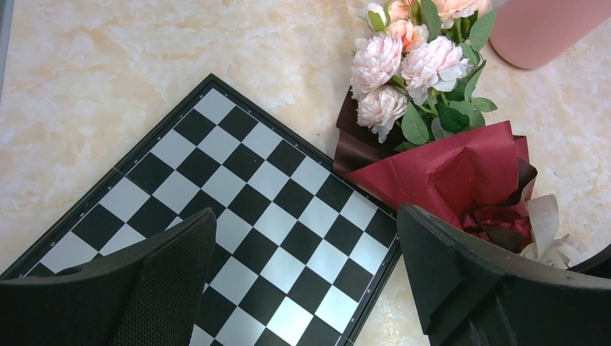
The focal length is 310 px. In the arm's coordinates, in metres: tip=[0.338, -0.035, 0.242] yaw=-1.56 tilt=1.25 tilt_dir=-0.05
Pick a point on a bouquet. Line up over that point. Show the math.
Bouquet: at (421, 153)
Spot straight below the gripper: (276, 258)
Gap right in the picture ≈ 0.135 m
Gap up in the picture ≈ 0.097 m
Picture right, in the arm's axes = (cos(yaw), sin(yaw)) = (cos(-1.56), sin(-1.56)) = (0.011, -1.000)
Picture up, in the arm's axes = (-sin(yaw), cos(yaw)) = (1.000, 0.011)
Move = gap right × picture right + gap up × picture up = 0.135 × (0.011, -1.000) + 0.097 × (1.000, 0.011) = (0.098, -0.134) m
Goal = tip + move = (0.338, -0.035) + (0.098, -0.134) = (0.436, -0.169) m
Distance to move = √(0.098² + (-0.134)²) = 0.166 m
Already lined up (within 0.02 m)? 0.166 ≥ 0.02, so no
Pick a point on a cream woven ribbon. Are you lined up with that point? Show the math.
Cream woven ribbon: at (556, 252)
Spot straight below the gripper: (276, 258)
Gap right in the picture ≈ 0.289 m
Gap up in the picture ≈ 0.003 m
Picture right, in the arm's axes = (cos(yaw), sin(yaw)) = (cos(-1.56), sin(-1.56)) = (0.011, -1.000)
Picture up, in the arm's axes = (-sin(yaw), cos(yaw)) = (1.000, 0.011)
Move = gap right × picture right + gap up × picture up = 0.289 × (0.011, -1.000) + 0.003 × (1.000, 0.011) = (0.006, -0.289) m
Goal = tip + move = (0.338, -0.035) + (0.006, -0.289) = (0.344, -0.324) m
Distance to move = √(0.006² + (-0.289)²) = 0.289 m
Lined up (within 0.02 m)? 0.289 ≥ 0.02, so no
